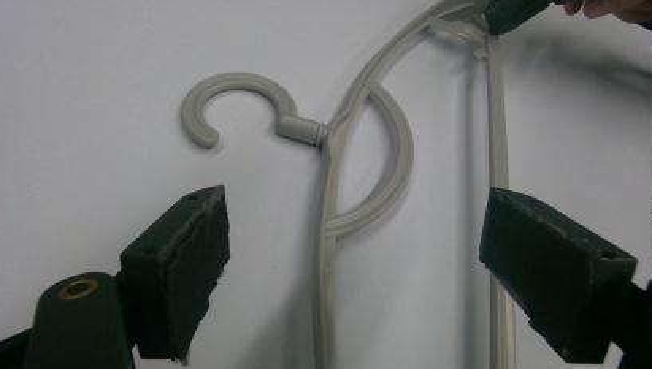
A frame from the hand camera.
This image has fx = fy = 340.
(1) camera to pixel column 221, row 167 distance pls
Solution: 184 millimetres
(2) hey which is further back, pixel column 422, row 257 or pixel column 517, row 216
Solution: pixel column 422, row 257
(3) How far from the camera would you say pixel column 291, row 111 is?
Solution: 210 millimetres
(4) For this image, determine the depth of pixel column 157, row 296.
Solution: 66 millimetres
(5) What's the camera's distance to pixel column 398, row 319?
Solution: 158 millimetres
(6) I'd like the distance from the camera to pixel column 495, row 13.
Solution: 258 millimetres
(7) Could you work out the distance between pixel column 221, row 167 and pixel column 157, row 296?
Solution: 125 millimetres
